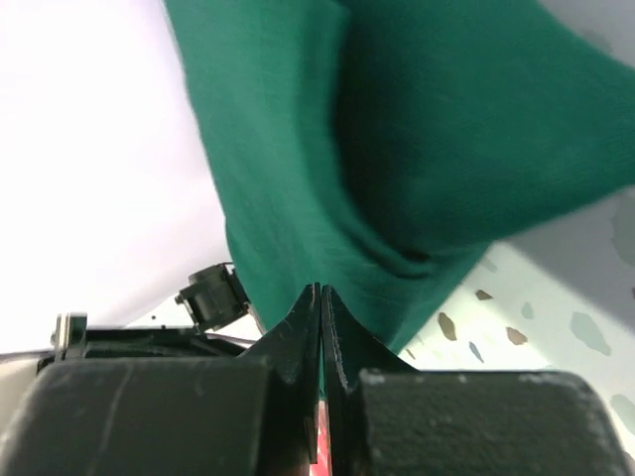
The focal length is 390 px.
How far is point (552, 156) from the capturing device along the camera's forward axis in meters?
0.10

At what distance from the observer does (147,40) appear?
60.3 centimetres

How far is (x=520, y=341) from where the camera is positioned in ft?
0.52

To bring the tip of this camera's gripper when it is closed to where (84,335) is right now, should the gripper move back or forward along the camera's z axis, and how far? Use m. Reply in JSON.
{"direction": "forward", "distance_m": 0.038}

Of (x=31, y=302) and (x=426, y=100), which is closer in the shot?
(x=426, y=100)

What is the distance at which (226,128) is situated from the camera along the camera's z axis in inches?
8.19

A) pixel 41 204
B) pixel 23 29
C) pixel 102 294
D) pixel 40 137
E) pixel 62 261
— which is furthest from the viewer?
pixel 102 294

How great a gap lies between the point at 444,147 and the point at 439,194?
0.02 meters

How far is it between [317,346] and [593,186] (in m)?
0.08

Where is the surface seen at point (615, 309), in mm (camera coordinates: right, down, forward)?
(84, 19, 111)

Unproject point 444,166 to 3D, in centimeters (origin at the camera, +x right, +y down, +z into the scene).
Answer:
(4.0, -2.6, 13.0)

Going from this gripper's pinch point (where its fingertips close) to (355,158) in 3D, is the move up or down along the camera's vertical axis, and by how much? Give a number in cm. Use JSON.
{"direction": "up", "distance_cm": 5.2}

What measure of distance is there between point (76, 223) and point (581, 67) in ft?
2.64

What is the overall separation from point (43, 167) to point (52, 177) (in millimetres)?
21

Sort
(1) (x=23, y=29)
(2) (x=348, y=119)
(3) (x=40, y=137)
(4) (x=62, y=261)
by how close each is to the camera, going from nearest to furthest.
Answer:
(2) (x=348, y=119), (1) (x=23, y=29), (3) (x=40, y=137), (4) (x=62, y=261)

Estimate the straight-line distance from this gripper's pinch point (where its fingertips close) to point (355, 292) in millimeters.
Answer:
14

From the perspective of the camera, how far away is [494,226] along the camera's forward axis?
127 millimetres

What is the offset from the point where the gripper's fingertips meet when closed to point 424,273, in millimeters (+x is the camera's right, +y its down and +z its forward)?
(39, -7, -1)

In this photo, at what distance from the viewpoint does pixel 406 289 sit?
0.15 m

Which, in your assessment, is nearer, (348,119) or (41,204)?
(348,119)

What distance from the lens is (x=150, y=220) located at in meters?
0.78

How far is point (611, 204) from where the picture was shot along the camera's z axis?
0.323ft

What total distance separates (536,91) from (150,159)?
72.8cm

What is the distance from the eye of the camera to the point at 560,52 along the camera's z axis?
0.299ft

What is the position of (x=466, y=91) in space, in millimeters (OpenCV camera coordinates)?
(43, -46, 117)

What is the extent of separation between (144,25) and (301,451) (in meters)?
0.70
